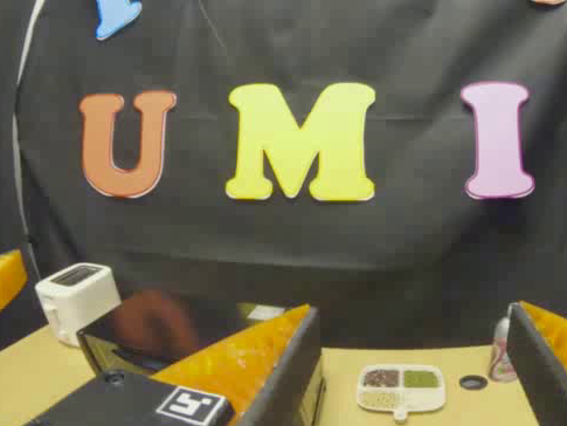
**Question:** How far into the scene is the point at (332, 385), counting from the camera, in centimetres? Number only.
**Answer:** 64.0

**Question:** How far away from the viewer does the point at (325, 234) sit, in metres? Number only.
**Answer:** 0.822

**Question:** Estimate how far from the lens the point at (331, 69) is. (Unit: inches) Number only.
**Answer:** 30.2

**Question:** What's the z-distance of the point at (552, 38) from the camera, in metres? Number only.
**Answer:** 0.591

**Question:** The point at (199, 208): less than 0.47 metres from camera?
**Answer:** No.

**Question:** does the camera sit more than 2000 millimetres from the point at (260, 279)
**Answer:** No.

